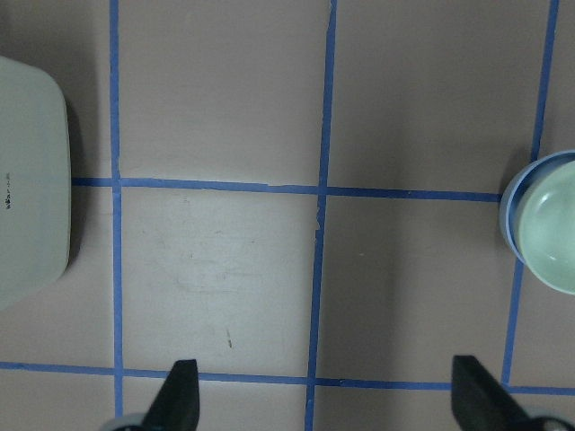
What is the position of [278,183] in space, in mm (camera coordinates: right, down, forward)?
(-13, -39, 477)

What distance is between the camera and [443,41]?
455 millimetres

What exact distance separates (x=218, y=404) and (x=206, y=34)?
1.434 feet

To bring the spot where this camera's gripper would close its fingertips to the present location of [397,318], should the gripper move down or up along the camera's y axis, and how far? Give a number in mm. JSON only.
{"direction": "down", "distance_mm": 64}

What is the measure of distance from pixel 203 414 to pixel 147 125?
1.172 ft

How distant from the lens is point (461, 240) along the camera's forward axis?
0.49m

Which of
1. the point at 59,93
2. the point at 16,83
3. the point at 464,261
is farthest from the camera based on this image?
the point at 464,261

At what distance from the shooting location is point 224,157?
18.65 inches

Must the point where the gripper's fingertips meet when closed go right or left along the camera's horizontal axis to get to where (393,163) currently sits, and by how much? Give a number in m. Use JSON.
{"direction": "right", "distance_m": 0.105}

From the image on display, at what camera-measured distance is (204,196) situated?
18.88 inches

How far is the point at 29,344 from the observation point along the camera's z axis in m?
0.51

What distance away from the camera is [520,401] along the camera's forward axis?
516 millimetres

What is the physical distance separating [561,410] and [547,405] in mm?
20

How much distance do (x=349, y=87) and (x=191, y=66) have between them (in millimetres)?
176

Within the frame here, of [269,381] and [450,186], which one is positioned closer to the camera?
[450,186]

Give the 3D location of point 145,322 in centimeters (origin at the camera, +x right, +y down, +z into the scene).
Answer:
(-17.3, 12.7, 50.2)

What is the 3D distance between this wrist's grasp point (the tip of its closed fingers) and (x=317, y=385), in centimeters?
38.4

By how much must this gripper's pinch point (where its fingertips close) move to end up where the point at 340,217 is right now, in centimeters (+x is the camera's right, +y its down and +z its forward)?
(4.7, -5.7, 32.3)

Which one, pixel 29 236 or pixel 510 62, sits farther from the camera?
pixel 510 62

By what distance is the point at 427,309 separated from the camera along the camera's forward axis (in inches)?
19.64

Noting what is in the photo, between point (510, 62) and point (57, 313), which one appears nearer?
point (510, 62)

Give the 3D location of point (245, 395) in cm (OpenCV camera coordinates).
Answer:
(-5.5, 22.1, 51.6)

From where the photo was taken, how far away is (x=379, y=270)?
492mm

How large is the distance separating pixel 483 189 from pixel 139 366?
0.46 meters

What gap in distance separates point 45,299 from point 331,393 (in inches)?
14.36

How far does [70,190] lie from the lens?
0.46m

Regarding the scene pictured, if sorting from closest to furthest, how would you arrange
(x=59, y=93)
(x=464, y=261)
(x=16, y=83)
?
(x=16, y=83)
(x=59, y=93)
(x=464, y=261)
